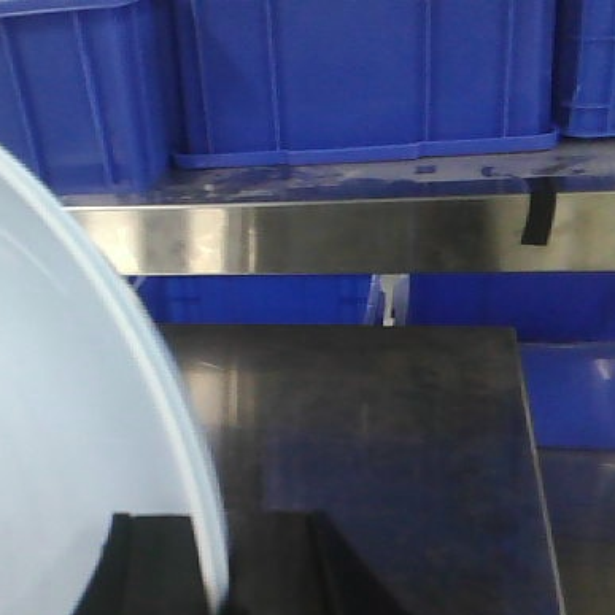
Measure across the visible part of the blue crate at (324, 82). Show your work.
Real size ~ 32.0 cm
Opposite edges: (184, 84), (551, 80)
Apparent size = sqrt((551 - 184)**2 + (84 - 80)**2) = 367 px
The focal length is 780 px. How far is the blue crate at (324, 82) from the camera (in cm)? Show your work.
Distance from the camera = focal length * real size / apparent size = 780 * 32.0 / 367 = 68.0 cm
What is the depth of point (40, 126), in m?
0.68
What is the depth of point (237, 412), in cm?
52.3
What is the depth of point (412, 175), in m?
0.63
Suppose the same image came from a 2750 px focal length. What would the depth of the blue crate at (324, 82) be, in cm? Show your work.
Distance from the camera = focal length * real size / apparent size = 2750 * 32.0 / 367 = 239.8 cm
